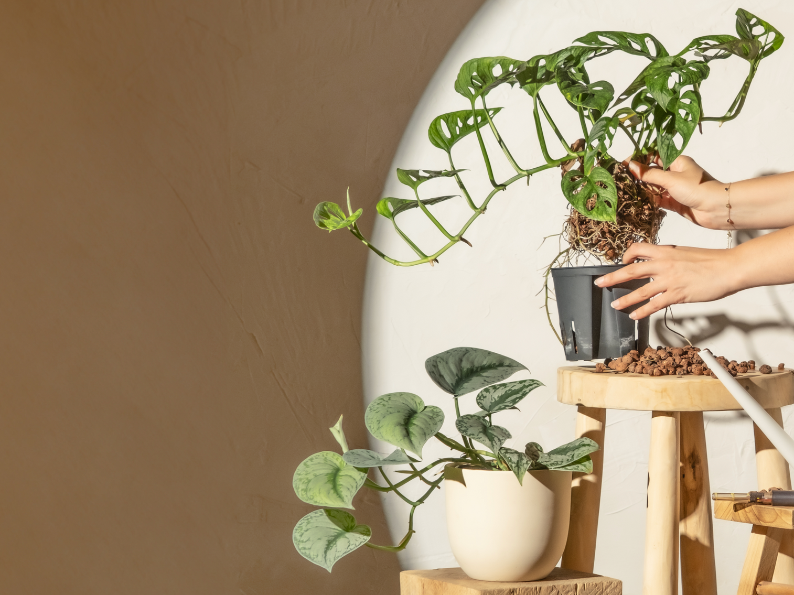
> What would you say the width of the white ceramic plant pot located at x=506, y=522 is (cm)? Format: JSON
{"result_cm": 14}
> What's the actual width across the black plastic nursery pot located at x=597, y=314 (cm)? Format: JSON
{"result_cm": 14}
> Let me know the length of the round wooden stool top located at x=668, y=390. (Unit: cm) Format: JSON
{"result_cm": 30}
